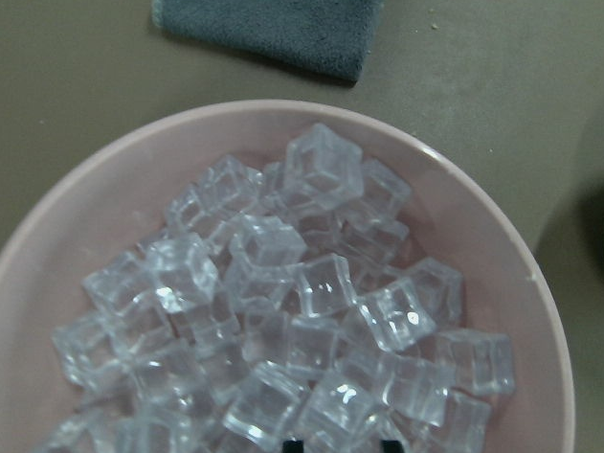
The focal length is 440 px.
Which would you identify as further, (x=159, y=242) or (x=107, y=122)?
(x=107, y=122)

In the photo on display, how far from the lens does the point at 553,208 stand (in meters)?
0.26

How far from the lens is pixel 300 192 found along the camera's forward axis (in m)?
0.17

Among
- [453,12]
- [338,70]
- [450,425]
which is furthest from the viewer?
[453,12]

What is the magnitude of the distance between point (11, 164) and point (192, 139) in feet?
0.48

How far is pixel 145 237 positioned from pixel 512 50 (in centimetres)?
23.9

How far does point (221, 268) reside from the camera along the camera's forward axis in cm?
19.0

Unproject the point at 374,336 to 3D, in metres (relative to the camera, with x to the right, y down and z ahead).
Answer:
(0.031, 0.046, 0.186)

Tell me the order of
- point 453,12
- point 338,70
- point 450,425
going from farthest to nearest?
point 453,12 → point 338,70 → point 450,425

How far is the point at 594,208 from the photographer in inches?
10.29

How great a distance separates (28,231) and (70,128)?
0.415 ft

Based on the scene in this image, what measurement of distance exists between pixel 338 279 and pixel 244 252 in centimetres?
4.2

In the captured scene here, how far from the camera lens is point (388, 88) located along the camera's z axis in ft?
0.86

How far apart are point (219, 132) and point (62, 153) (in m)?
0.13

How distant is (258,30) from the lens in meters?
0.25

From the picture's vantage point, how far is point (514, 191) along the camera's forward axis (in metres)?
0.26

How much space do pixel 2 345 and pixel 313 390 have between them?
0.12m

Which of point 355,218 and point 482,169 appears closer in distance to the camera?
point 355,218

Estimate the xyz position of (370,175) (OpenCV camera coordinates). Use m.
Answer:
(0.027, -0.020, 0.170)

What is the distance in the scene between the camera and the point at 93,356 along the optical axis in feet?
0.59

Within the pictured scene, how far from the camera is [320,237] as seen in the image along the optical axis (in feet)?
0.62

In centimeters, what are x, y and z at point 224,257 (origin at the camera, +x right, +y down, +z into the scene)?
(-3.3, 1.3, 18.9)
